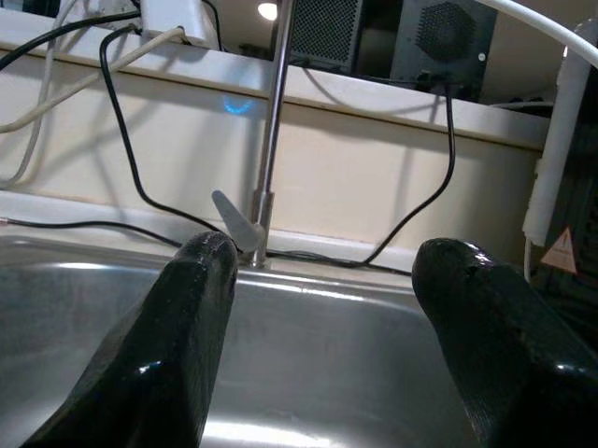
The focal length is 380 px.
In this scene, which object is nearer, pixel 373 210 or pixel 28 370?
pixel 28 370

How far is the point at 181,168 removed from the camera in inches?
18.70

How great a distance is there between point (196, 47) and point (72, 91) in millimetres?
137

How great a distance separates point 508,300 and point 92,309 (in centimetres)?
40.0

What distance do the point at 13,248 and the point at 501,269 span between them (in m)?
0.433

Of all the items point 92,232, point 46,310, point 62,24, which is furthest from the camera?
point 92,232

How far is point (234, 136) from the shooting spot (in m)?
0.473

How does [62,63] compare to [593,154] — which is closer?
[593,154]

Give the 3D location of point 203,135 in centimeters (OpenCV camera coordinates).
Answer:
(-12.0, -10.5, 47.0)

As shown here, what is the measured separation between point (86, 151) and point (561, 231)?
0.536 m

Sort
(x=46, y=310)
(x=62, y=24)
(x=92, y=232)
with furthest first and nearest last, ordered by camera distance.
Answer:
(x=92, y=232), (x=62, y=24), (x=46, y=310)

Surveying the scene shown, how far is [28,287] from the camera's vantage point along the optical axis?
34.3 cm

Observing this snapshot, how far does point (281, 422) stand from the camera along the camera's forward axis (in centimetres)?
41.2

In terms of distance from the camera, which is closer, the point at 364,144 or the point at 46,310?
the point at 46,310

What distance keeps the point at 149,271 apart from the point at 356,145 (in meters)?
0.290

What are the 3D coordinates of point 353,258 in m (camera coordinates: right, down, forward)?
(0.071, 0.050, 0.498)

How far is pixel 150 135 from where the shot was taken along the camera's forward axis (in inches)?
18.29

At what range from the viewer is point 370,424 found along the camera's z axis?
40.6 cm

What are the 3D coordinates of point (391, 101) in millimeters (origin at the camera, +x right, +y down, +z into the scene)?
(112, -144, 456)

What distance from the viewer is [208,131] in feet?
1.541

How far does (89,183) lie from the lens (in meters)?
0.471

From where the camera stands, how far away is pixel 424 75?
1.659 ft

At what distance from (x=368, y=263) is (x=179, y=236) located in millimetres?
244
